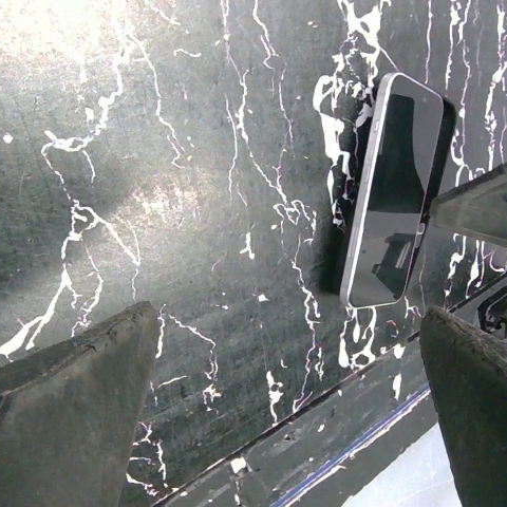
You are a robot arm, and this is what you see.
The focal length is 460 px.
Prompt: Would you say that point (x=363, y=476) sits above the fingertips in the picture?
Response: no

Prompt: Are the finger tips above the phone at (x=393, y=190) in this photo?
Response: no

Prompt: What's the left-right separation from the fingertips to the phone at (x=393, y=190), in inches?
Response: 2.6 right

